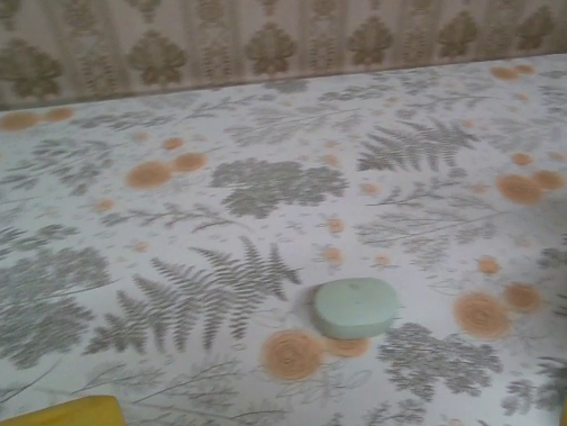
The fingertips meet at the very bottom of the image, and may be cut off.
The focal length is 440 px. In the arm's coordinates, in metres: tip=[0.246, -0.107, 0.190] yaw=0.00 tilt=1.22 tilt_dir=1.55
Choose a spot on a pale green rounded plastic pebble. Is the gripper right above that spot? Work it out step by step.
Pale green rounded plastic pebble: pixel (355, 307)
Where the gripper would land: below the image
Gap right in the image ≈ 0.022 m
Gap up in the image ≈ 0.142 m
Image right, in the arm's axes = (cos(yaw), sin(yaw)) = (cos(0.00), sin(0.00)) = (1.000, 0.000)
Image up, in the arm's axes = (-sin(yaw), cos(yaw)) = (0.000, 1.000)
Move = gap right * image right + gap up * image up = 0.022 * (1.000, 0.000) + 0.142 * (0.000, 1.000) = (0.022, 0.142) m
Goal = tip + move = (0.246, -0.107) + (0.022, 0.142) = (0.268, 0.035) m
Distance to move = sqrt(0.022^2 + 0.142^2) = 0.144 m
Lined up (within 0.02 m)? 0.144 >= 0.02, so no
